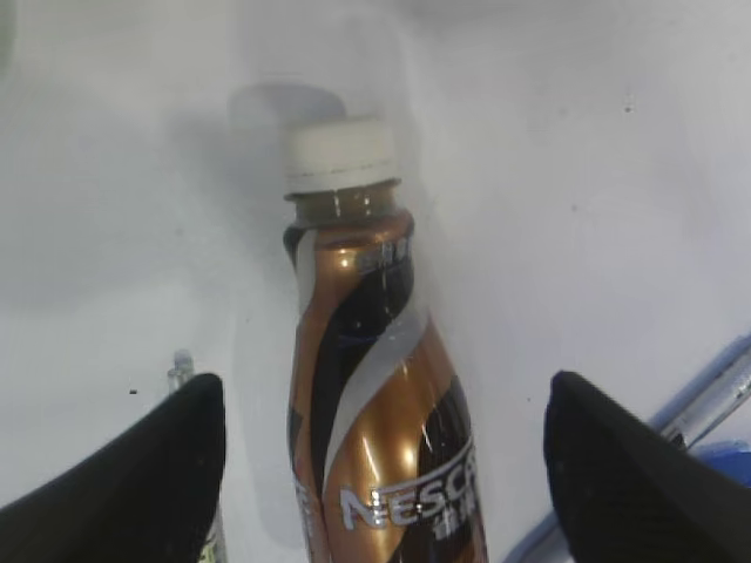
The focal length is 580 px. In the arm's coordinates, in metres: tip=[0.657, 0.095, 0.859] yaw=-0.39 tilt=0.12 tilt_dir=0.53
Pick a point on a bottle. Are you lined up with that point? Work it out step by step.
Bottle: pixel (381, 448)
Where the gripper would land: (376, 350)
Offset right in the picture ≈ 0.001 m
Offset up in the picture ≈ -0.026 m
Picture right, in the arm's axes = (cos(yaw), sin(yaw)) = (cos(-0.39), sin(-0.39)) = (0.925, -0.380)
Picture up, in the arm's axes = (-sin(yaw), cos(yaw)) = (0.380, 0.925)
Move = offset right × picture right + offset up × picture up = 0.001 × (0.925, -0.380) + (-0.026) × (0.380, 0.925) = (-0.009, -0.024) m
New position = tip + move = (0.657, 0.095) + (-0.009, -0.024) = (0.648, 0.071) m
Distance to move = √((-0.009)² + (-0.024)²) = 0.026 m
Lined up (within 0.02 m)? 0.026 ≥ 0.02, so no
